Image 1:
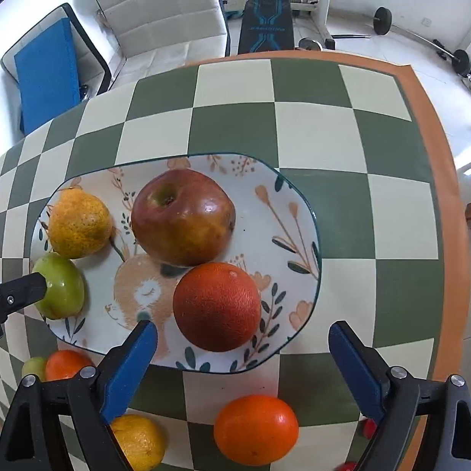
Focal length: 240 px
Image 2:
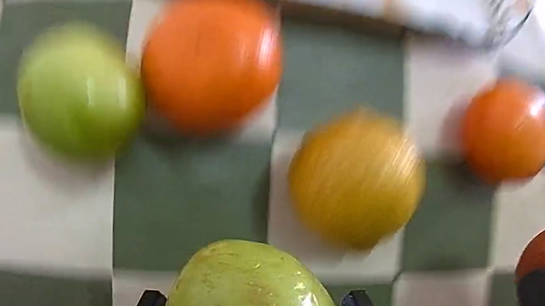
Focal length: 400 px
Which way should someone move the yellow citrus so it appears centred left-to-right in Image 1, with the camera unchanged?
right
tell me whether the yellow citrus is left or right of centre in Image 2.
right
